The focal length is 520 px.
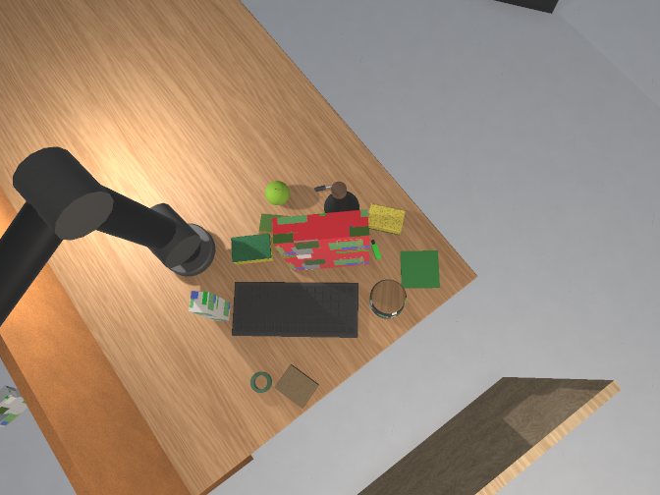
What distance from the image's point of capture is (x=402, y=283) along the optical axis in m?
1.25

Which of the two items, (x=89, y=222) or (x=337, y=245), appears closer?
(x=89, y=222)

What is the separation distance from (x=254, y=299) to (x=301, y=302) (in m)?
0.11

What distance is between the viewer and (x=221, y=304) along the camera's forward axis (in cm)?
119.4

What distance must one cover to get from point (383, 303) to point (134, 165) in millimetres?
759

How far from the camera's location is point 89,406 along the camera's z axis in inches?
40.98

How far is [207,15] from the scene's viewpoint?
1.47 meters

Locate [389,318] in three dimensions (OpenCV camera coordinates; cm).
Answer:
(14.0, 16.8, 123.3)

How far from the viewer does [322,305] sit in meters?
1.24

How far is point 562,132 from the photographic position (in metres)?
1.97

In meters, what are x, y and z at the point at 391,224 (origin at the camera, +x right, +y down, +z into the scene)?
(0.148, -0.055, 1.258)

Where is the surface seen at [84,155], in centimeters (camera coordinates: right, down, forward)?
(-65.9, -24.7, 139.6)

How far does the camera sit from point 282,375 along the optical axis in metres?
1.23

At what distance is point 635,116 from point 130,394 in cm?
196.0

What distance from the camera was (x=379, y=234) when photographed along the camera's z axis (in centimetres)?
128.9

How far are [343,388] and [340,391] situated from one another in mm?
14

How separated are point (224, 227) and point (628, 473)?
1.49 meters

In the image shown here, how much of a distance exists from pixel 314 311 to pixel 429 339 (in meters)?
0.72

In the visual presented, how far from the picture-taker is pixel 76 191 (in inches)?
29.89
